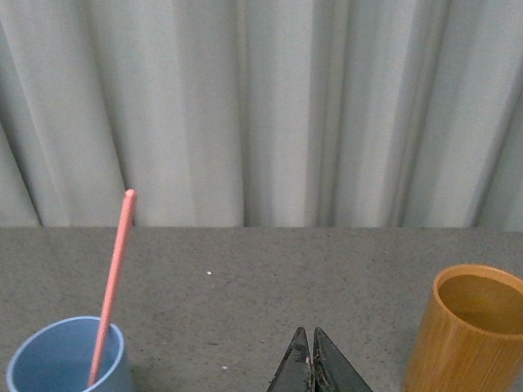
* **the salmon-pink chopstick vertical offset from gripper line, tool frame:** 5.9 in down
* **fingertips to the orange-brown bamboo holder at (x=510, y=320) along approach axis:** 7.3 in
* **the orange-brown bamboo holder sideways distance from gripper:** 7.7 in right
* **remaining gripper advance to the salmon-pink chopstick:** 5.8 in
* **required lateral move for the salmon-pink chopstick:** left
